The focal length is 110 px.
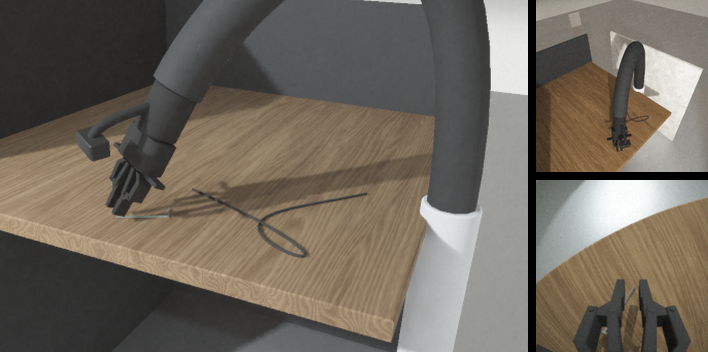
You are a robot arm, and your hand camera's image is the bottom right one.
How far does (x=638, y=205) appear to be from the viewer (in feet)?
2.725

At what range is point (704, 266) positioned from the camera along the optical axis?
12.8cm

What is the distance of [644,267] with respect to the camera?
4.69 inches

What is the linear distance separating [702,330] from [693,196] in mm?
1369

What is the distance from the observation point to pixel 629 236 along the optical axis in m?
0.115

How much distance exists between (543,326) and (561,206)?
1009 millimetres

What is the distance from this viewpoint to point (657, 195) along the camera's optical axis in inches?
32.86

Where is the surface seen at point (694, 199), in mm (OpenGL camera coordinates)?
(812, 780, -869)

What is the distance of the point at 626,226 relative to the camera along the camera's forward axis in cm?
11.4

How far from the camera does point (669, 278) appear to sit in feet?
0.404

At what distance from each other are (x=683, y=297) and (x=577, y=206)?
0.994 meters

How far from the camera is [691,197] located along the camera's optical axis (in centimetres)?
86.4

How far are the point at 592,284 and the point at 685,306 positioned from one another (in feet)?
0.434

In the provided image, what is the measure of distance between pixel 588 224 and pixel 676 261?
84.3 centimetres

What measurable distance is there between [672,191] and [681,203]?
0.152m

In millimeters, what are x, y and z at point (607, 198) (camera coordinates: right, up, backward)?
(-144, 582, -802)

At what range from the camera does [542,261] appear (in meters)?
0.796

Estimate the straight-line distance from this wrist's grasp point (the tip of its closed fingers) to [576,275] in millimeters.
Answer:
63

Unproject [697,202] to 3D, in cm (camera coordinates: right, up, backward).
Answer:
(11.8, 10.3, -11.8)
